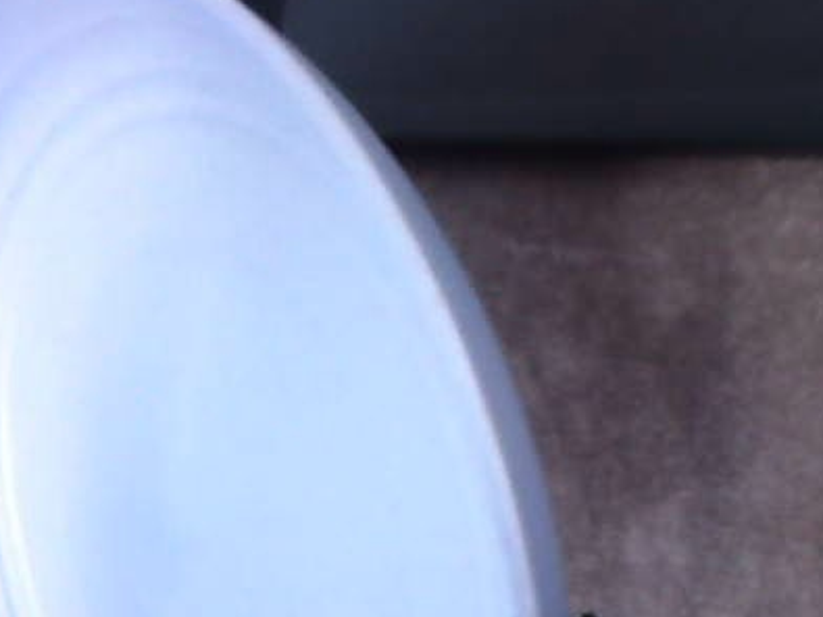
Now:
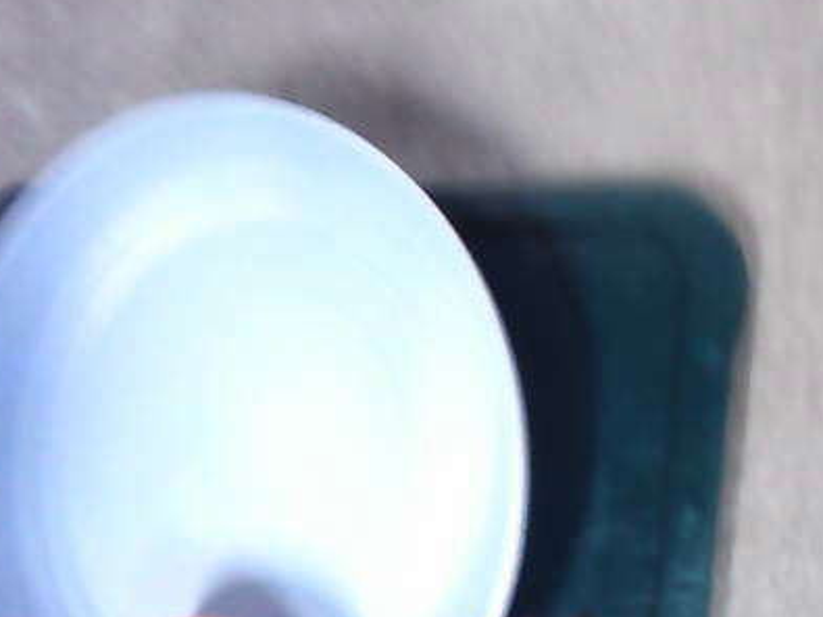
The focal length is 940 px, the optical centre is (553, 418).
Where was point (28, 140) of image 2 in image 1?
out of view
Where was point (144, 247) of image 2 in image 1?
out of view
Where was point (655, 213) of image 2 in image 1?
out of view
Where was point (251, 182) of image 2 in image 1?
out of view
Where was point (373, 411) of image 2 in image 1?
out of view
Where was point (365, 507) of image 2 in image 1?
out of view
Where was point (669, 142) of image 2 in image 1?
out of view
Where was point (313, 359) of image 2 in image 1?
out of view
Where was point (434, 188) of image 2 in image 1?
out of view
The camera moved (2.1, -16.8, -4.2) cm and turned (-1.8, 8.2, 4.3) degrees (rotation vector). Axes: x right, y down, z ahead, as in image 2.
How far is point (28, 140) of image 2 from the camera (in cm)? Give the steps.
Match in image 1: out of view, so can't triangulate
Estimated depth ≈ 32.9 cm
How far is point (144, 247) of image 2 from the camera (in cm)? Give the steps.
Match in image 1: out of view, so can't triangulate
Estimated depth ≈ 28.5 cm
